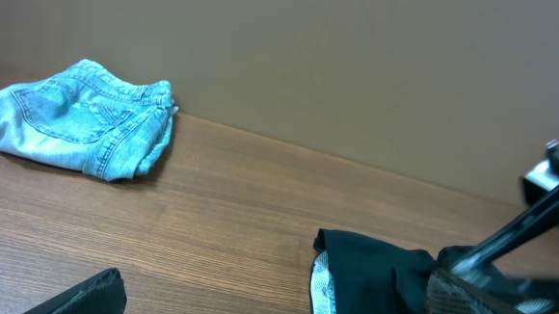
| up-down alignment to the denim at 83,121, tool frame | 49 mm down |
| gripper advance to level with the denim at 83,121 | 336 mm |
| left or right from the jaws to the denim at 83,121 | left |
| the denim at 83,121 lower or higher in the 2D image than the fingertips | higher |
